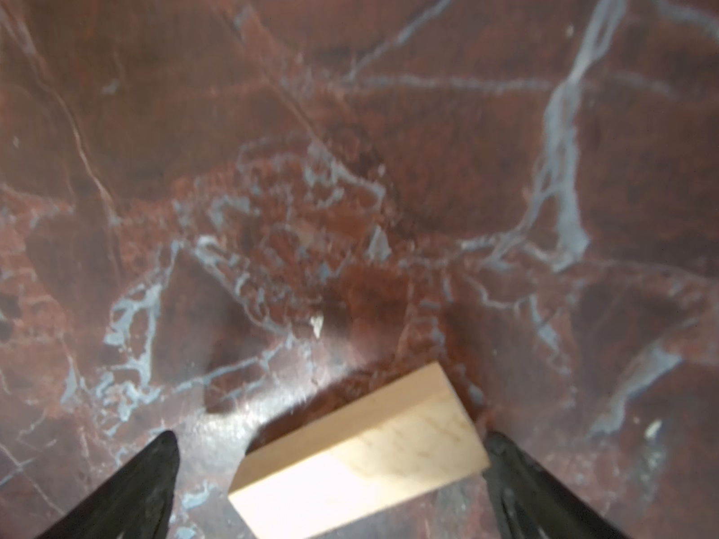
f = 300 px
Guess how far the tan block at (x=359, y=459) is from the lens.
(A) 9 centimetres
(B) 4 centimetres
=> (A) 9 centimetres
So how far is the tan block at (x=359, y=459) from the spot at pixel (x=271, y=351)?
(A) 13 centimetres
(B) 2 centimetres
(C) 7 centimetres
(D) 4 centimetres
=> (D) 4 centimetres
distance camera the spot at pixel (x=219, y=82)
(A) 1 centimetre
(B) 2 centimetres
(C) 8 centimetres
(D) 4 centimetres
=> (C) 8 centimetres
camera to the spot at pixel (x=642, y=45) distance pls
(A) 8 centimetres
(B) 4 centimetres
=> (A) 8 centimetres
Please tell me the depth of the spot at pixel (x=575, y=41) as seen from the camera.
(A) 4 centimetres
(B) 8 centimetres
(C) 2 centimetres
=> (B) 8 centimetres
